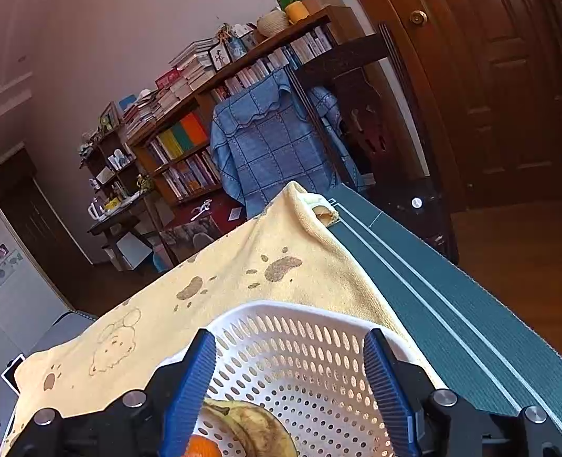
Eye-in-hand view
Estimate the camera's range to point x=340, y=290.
30.1 cm
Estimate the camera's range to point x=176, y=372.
8.7 cm
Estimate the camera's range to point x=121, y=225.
304.2 cm
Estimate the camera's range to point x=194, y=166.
195.9 cm
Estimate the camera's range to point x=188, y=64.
141.0 cm
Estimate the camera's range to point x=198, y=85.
147.1 cm
